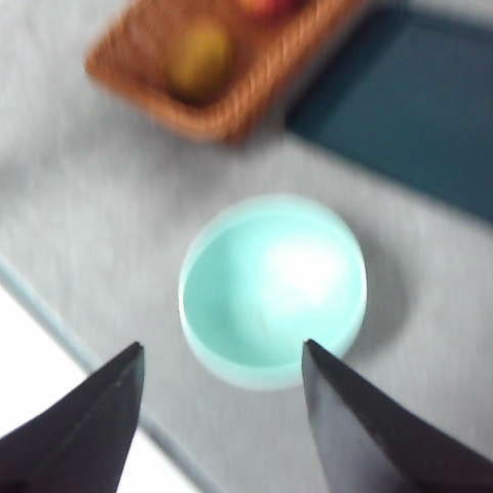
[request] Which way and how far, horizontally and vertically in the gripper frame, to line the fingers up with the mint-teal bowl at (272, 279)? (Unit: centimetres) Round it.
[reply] right 4 / down 8
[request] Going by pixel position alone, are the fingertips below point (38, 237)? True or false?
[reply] true
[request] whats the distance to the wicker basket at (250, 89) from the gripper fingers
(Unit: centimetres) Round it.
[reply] 27
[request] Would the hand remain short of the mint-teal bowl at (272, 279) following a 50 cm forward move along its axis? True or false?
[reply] false
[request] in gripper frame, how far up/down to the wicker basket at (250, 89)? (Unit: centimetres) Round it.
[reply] up 5
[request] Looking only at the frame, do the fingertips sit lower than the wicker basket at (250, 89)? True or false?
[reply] true
